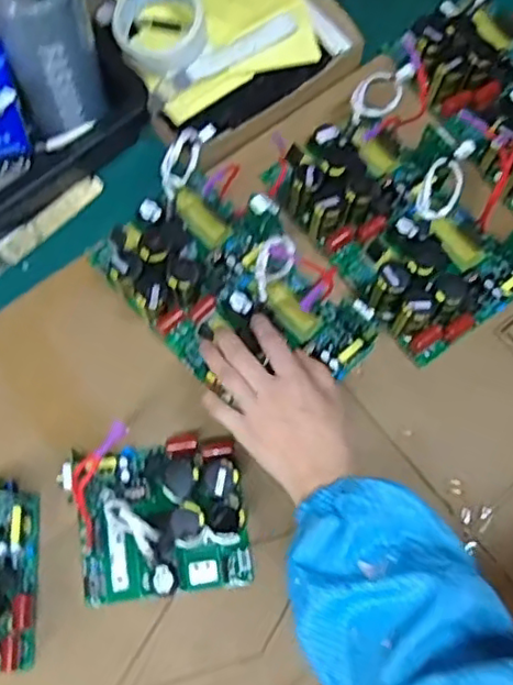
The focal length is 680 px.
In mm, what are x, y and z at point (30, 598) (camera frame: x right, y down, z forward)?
(-183, 206, 538)

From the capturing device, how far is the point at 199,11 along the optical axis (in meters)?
0.671

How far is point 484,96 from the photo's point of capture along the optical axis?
675 millimetres

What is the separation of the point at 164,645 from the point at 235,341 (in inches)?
9.93

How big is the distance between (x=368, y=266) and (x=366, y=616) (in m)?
0.323

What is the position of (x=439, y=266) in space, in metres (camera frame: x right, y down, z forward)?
(0.167, -0.069, 0.627)

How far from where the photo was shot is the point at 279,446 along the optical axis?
1.669 ft

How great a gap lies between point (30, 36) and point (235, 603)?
480 mm

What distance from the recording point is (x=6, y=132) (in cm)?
61.1

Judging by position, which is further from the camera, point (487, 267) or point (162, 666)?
point (487, 267)

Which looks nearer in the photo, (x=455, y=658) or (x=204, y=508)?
(x=455, y=658)

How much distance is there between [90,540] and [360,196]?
1.228 feet

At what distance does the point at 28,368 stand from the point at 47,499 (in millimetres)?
116

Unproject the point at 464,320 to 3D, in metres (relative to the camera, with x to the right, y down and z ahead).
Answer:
(0.183, -0.019, 0.606)

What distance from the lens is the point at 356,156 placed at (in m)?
0.666

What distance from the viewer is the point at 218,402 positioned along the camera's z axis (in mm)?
534

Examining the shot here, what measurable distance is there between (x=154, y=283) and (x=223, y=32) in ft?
0.992

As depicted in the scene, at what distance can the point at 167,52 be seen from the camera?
2.209 ft

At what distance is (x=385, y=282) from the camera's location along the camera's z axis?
1.918ft

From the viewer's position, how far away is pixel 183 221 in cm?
64.7

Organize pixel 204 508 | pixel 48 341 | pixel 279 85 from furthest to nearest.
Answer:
pixel 279 85 > pixel 48 341 > pixel 204 508

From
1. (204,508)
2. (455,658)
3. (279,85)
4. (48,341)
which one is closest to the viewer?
(455,658)

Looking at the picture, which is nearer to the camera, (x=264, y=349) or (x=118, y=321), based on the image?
(x=264, y=349)
